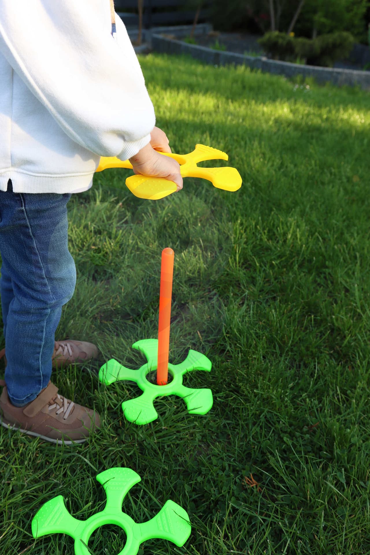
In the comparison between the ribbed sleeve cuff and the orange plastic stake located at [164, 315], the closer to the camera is the ribbed sleeve cuff.
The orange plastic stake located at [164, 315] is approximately 2 cm in width.
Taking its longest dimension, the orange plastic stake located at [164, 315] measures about 24 cm.
